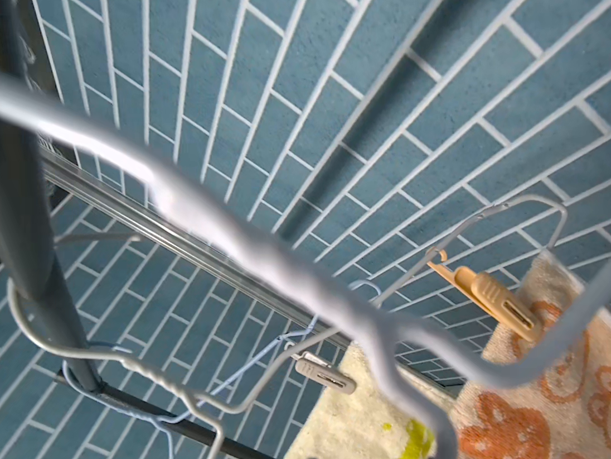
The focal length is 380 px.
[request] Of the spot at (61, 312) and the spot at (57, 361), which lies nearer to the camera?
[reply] The spot at (61, 312)
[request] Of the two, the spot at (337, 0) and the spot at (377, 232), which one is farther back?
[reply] The spot at (377, 232)
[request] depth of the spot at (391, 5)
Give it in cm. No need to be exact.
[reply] 29 cm
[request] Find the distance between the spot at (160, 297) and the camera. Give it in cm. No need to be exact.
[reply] 73 cm
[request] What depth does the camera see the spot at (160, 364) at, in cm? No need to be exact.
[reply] 69 cm
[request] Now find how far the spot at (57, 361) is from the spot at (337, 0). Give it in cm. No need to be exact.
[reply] 64 cm
